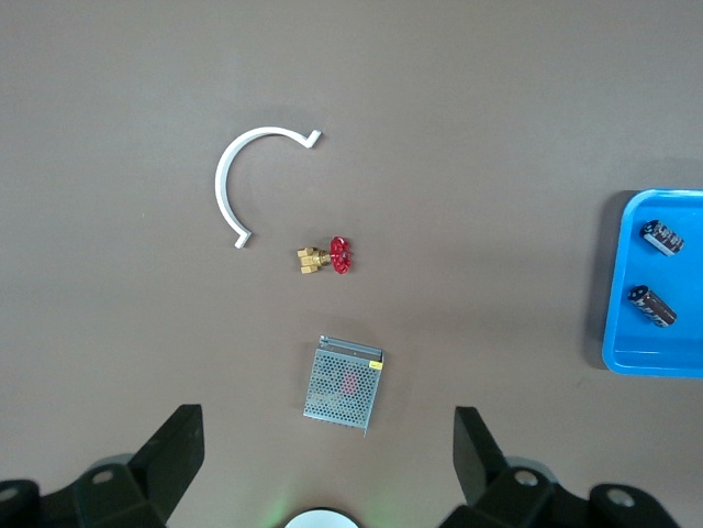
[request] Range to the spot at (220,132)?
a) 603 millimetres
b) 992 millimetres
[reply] a
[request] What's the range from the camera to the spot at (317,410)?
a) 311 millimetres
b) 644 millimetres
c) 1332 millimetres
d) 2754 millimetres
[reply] b
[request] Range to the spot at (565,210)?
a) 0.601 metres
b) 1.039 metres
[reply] a
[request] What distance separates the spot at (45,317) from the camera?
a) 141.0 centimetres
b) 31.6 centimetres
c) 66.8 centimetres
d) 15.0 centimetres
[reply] c
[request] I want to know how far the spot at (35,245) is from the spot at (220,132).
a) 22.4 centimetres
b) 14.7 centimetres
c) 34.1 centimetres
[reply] c
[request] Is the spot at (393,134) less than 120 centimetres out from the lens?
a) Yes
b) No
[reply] a
